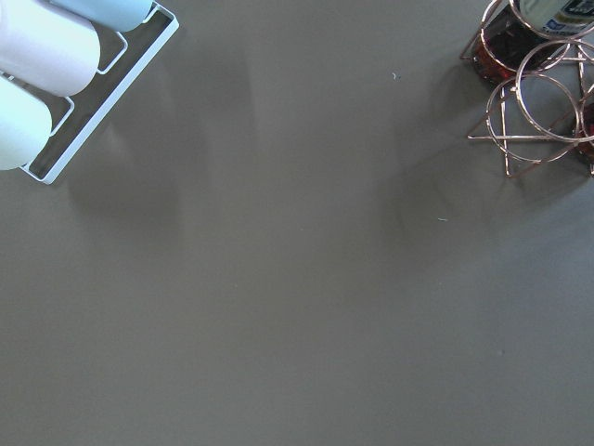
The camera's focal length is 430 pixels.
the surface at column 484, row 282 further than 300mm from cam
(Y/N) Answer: Y
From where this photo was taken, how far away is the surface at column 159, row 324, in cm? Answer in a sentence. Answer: The z-distance from the camera to the surface at column 159, row 324 is 42.8cm.
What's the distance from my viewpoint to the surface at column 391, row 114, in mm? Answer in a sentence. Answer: The z-distance from the camera to the surface at column 391, row 114 is 458mm.
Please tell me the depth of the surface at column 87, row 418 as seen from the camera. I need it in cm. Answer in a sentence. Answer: The range from the camera to the surface at column 87, row 418 is 41.5cm.
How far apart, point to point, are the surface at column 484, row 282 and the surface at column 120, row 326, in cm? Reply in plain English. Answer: Straight-line distance, the surface at column 484, row 282 to the surface at column 120, row 326: 36.5cm.
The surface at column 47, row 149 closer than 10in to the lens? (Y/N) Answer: N
